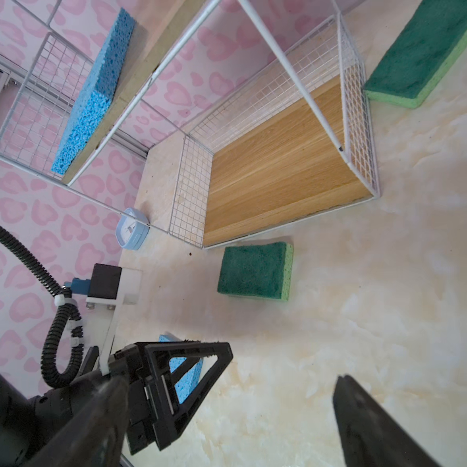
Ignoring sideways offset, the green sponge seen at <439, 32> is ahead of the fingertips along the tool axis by 28.4 cm.
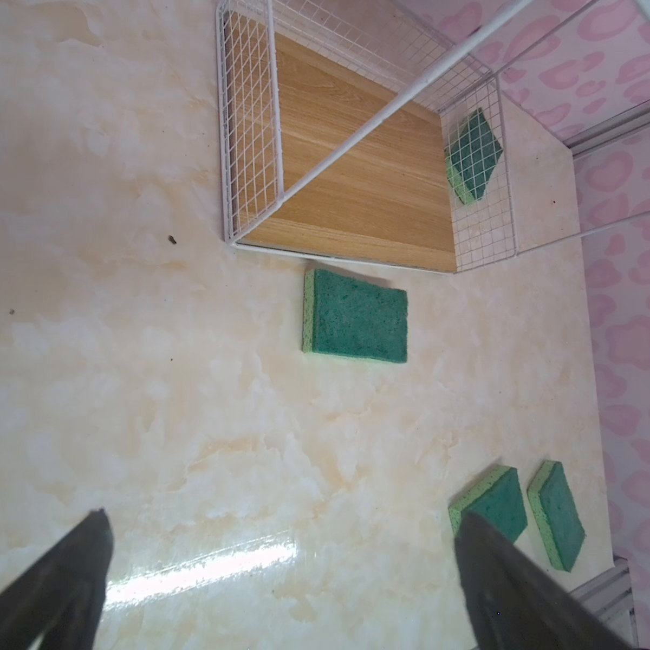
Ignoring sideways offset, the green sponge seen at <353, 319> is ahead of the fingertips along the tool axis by 23.2 cm.
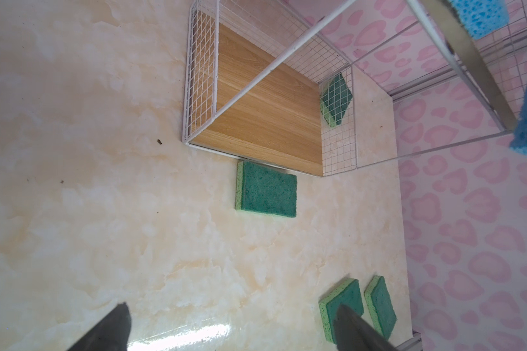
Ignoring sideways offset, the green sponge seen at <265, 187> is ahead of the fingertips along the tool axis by 24.1 cm.
